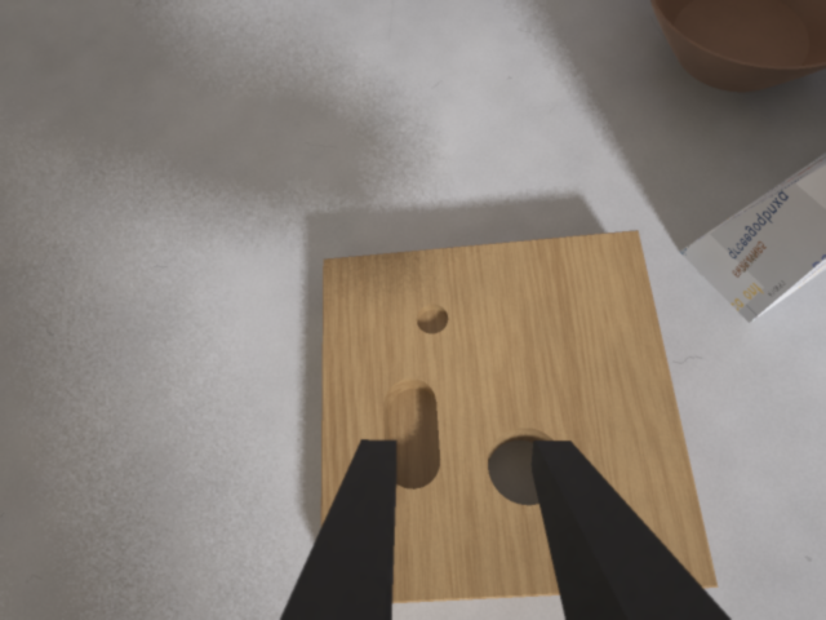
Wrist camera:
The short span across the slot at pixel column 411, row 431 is 0.015 metres.
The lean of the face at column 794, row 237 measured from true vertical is 0 degrees.
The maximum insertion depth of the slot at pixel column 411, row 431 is 0.011 metres.
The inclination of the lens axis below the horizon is 67 degrees.
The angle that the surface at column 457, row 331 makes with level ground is 0 degrees.
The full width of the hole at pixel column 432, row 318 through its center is 0.010 metres.
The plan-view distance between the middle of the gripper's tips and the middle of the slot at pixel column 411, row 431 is 0.021 metres.
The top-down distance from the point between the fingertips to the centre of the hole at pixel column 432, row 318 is 0.048 metres.
